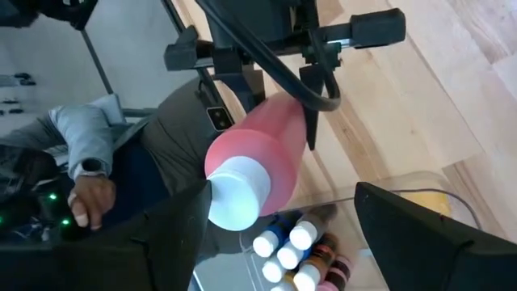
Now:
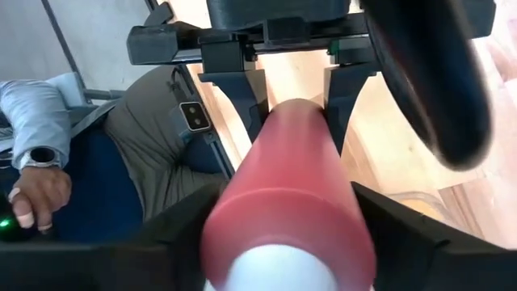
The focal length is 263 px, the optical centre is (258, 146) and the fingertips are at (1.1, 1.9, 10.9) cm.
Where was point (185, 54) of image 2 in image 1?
[202, 61]
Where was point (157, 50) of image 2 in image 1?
[183, 60]
